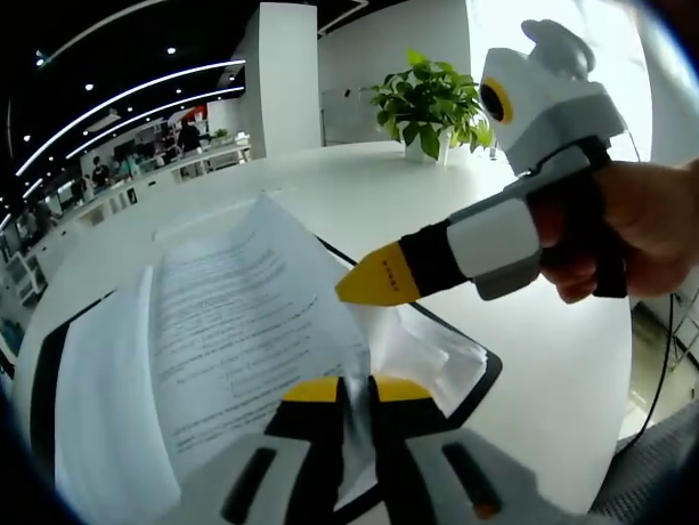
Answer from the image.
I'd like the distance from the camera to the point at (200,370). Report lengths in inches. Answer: Around 4.5 in.
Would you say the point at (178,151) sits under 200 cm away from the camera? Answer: No.
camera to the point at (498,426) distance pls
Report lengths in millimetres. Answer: Around 90 mm.
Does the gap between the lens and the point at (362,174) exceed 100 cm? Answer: No.
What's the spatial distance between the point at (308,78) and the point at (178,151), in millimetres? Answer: Around 2866 mm.
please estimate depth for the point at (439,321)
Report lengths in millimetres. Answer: Around 162 mm.
